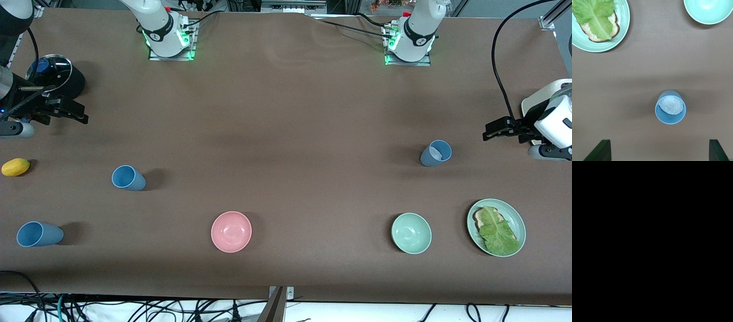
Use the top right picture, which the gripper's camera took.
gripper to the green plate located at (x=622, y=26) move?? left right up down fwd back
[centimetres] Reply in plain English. In the end effector's own frame, reaching the green plate located at (x=622, y=26) takes a move of 12.9 cm left, 18.6 cm up and 32.8 cm forward.
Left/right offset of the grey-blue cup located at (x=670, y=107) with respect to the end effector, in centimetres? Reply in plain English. Measured sideways from the fingers, the position of the grey-blue cup located at (x=670, y=107) is 0.9 cm right.
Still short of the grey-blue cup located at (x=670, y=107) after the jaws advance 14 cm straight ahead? Yes
